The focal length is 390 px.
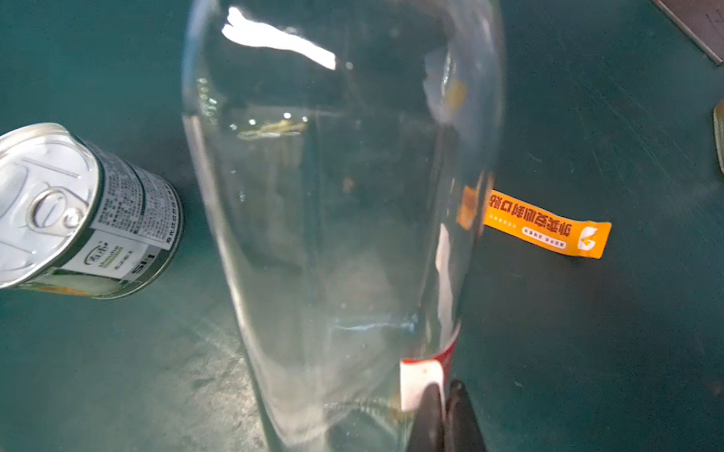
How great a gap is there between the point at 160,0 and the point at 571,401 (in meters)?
0.400

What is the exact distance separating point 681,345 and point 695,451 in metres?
0.047

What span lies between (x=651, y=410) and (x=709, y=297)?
2.69 inches

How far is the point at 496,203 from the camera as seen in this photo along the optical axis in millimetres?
229

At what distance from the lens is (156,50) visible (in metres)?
0.322

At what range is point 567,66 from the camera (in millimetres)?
241

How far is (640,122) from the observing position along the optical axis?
0.720 feet

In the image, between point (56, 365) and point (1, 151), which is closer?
point (1, 151)

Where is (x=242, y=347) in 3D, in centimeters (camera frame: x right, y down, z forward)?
(-6.5, 6.4, 24.6)

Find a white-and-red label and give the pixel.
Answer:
[421, 379]

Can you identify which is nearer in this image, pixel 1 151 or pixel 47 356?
pixel 1 151

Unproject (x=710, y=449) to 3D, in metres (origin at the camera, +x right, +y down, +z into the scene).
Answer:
(0.175, 0.106, 0.174)

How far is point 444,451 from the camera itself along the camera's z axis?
74mm

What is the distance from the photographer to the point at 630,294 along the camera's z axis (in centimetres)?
19.9

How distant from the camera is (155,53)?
0.323 metres

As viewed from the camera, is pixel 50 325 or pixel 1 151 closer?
pixel 1 151

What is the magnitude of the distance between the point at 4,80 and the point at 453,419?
0.416 metres

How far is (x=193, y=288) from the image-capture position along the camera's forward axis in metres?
0.264
